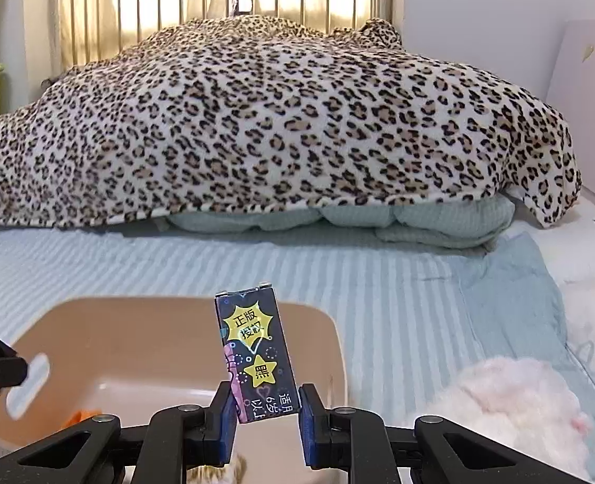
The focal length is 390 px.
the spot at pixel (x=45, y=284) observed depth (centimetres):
57.2
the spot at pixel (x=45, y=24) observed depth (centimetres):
128.8
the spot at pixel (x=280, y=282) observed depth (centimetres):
60.6
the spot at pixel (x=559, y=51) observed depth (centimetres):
103.8
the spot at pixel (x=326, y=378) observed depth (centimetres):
33.3
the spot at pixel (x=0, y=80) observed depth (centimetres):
121.3
